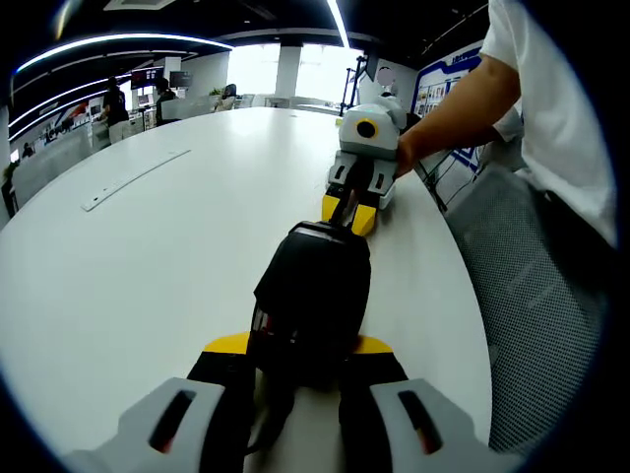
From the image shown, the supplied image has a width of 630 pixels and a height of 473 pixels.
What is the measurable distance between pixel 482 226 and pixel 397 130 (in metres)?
0.20

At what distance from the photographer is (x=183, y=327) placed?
0.12 metres

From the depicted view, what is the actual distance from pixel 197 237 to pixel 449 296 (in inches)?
10.78

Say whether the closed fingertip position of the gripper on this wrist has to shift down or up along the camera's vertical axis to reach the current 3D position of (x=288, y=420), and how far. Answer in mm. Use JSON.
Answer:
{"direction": "down", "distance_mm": 48}

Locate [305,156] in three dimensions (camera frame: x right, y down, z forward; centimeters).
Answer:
(-0.4, -19.3, 44.5)

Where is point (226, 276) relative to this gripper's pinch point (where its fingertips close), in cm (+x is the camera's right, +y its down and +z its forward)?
(-7.1, -2.9, 4.9)

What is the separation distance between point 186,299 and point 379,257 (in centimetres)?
18.8

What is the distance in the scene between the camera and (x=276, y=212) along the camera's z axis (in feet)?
0.82

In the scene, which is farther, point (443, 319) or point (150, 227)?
point (150, 227)

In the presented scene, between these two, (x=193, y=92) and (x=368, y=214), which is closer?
(x=368, y=214)

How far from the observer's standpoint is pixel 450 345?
13.5 cm

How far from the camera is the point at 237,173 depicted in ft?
1.07

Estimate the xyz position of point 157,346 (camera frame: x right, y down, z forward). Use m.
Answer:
(-0.106, 0.074, 0.104)

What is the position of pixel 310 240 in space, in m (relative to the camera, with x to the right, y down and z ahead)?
(0.001, 0.000, 0.085)

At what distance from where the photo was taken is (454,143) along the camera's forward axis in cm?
26.5

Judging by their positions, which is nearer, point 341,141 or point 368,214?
point 368,214

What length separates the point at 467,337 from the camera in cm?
14.0

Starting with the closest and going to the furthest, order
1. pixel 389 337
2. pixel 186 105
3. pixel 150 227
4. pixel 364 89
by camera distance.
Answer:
pixel 389 337 < pixel 150 227 < pixel 186 105 < pixel 364 89

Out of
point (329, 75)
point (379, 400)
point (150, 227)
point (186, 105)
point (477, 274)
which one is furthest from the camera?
point (329, 75)

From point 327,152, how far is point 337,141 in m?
0.19

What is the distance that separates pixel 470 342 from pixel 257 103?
236.99 inches

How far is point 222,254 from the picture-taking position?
0.18 meters

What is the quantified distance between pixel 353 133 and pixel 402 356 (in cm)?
23.9

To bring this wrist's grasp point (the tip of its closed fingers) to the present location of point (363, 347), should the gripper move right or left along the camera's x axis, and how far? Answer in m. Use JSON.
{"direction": "right", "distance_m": 0.025}

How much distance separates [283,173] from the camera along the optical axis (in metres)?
0.35

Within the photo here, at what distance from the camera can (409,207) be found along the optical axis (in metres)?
0.32

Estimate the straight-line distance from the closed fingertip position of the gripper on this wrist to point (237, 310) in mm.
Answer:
61
